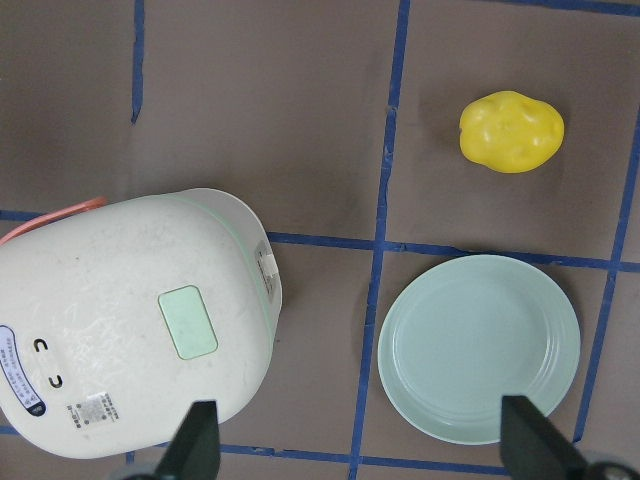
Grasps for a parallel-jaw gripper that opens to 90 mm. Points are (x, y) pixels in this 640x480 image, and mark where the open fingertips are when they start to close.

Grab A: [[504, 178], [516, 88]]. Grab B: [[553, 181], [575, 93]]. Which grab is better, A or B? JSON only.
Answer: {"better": "A", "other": "slips"}

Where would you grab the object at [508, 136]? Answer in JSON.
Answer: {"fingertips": [[486, 180], [522, 85]]}

